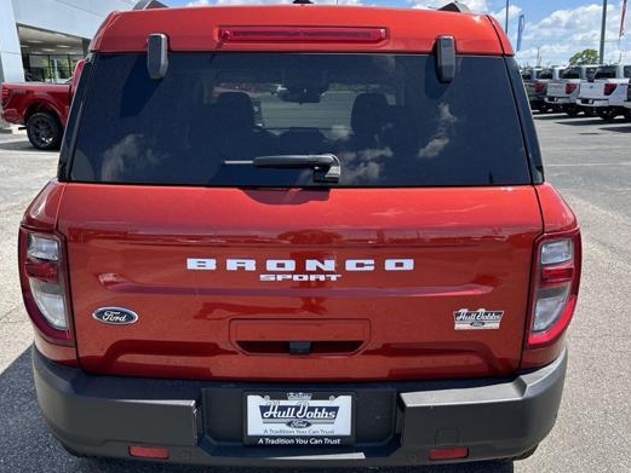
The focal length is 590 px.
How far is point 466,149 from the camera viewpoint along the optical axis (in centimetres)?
211

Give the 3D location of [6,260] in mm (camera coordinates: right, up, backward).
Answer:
(-3089, -242, -5780)

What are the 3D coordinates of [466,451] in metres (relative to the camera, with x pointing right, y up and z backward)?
(0.54, -0.77, -2.12)

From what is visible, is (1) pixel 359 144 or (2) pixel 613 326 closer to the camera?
(1) pixel 359 144

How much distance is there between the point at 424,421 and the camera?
2.02 m

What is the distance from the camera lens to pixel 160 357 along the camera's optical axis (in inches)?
81.3

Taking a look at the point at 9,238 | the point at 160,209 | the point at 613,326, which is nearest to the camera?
the point at 160,209

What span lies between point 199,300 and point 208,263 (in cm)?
14

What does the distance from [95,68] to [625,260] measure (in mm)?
5616

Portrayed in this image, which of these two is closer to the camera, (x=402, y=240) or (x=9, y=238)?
(x=402, y=240)

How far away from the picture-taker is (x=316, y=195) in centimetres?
201

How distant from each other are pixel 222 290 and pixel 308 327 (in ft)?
1.06

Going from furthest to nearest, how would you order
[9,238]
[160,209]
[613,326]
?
1. [9,238]
2. [613,326]
3. [160,209]

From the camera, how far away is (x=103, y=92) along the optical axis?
209cm

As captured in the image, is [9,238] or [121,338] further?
[9,238]

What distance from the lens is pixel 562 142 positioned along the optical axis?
17.0 m

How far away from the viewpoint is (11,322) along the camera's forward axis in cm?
431

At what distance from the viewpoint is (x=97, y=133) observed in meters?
2.08

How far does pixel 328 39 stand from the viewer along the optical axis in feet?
7.03

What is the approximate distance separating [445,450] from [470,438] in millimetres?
101

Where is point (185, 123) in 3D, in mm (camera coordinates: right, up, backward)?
(-463, 402, -2078)

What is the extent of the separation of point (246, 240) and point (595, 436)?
7.31 ft

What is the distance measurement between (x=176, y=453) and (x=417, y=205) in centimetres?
121
